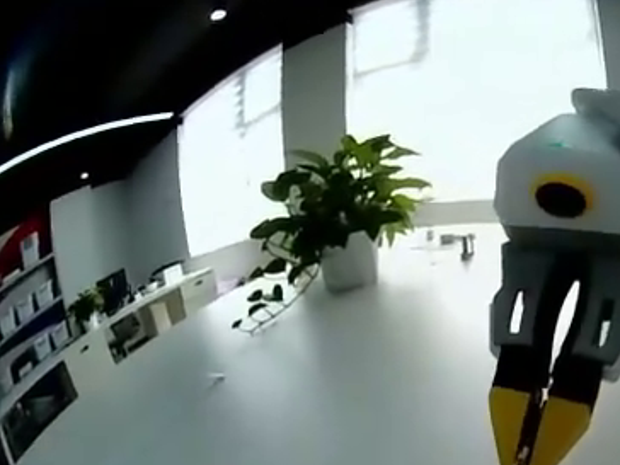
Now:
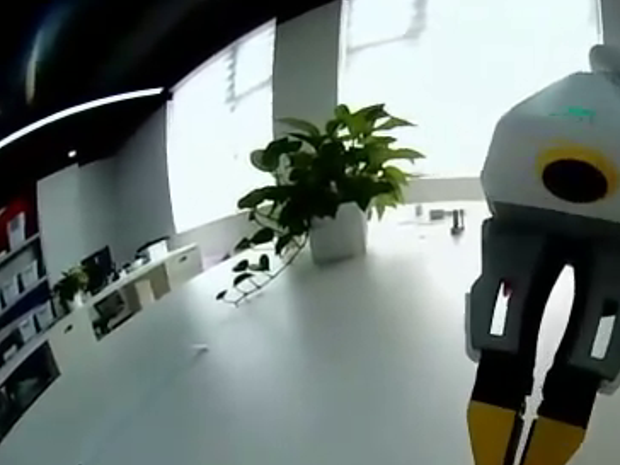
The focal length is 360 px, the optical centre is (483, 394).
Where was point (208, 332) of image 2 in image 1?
[225, 361]
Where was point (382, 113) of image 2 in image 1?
[388, 143]
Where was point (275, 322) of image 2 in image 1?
[289, 351]
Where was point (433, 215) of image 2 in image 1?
[443, 240]
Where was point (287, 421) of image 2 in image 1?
[302, 449]
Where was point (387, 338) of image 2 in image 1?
[398, 367]
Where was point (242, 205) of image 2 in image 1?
[255, 235]
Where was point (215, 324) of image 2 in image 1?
[231, 353]
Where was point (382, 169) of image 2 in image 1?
[390, 198]
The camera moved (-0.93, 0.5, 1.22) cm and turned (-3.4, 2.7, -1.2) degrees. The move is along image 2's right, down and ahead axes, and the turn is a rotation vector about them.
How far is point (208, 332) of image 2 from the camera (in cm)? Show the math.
In image 1: (225, 361)
Lens distortion: too large to triangulate
Depth by eye ≈ 43.7 cm
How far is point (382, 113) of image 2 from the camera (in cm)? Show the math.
In image 1: (388, 143)
Lens distortion: too large to triangulate
Depth by eye ≈ 54.3 cm
